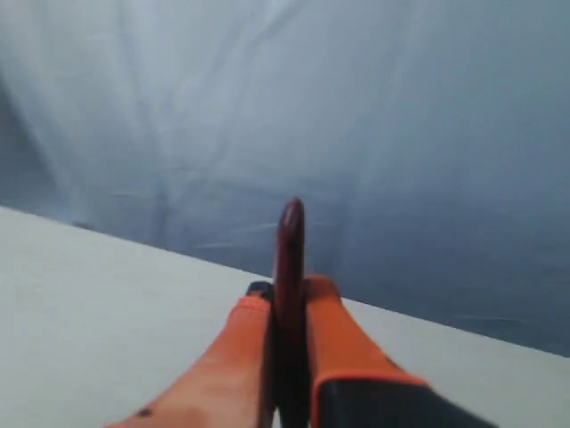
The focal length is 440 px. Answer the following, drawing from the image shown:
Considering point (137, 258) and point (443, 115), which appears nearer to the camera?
point (443, 115)

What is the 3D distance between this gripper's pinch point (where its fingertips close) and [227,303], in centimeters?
31.6

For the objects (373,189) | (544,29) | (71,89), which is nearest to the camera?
(544,29)

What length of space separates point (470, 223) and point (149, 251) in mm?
343

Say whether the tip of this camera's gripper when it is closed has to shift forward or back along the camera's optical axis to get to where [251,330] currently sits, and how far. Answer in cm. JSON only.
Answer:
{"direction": "back", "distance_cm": 3.0}

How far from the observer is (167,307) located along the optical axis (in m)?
0.415

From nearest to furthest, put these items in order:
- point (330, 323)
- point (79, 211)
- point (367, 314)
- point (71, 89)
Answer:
point (330, 323) < point (367, 314) < point (71, 89) < point (79, 211)

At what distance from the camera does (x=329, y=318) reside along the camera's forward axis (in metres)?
0.093

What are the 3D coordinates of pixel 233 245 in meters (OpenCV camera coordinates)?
(-0.069, 0.069, 0.603)

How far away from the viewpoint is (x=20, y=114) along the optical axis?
597 mm

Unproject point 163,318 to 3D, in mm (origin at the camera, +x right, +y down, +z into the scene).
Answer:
(-110, 113, 404)

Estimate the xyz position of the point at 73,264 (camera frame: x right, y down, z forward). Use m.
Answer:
(-0.213, 0.069, 0.447)

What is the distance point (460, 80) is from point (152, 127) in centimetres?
33.8

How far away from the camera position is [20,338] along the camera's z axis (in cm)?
37.8

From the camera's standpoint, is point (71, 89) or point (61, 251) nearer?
point (61, 251)

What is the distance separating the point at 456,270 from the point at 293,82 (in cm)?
28.8

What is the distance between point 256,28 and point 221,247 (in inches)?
12.34

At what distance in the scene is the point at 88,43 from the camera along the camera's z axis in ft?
1.570

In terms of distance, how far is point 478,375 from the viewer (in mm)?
385

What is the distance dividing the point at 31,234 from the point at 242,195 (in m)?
0.234

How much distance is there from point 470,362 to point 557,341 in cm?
20.1

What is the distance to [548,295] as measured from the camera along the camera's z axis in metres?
0.495

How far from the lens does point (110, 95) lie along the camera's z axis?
0.512 metres

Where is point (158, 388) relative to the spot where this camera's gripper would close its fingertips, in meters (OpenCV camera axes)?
(-0.102, 0.120, 0.233)

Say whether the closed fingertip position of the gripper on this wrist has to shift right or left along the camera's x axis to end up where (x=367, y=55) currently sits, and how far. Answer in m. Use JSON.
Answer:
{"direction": "right", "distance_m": 0.072}

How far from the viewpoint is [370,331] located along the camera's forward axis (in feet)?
1.349

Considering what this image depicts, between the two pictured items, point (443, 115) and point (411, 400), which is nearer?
point (411, 400)
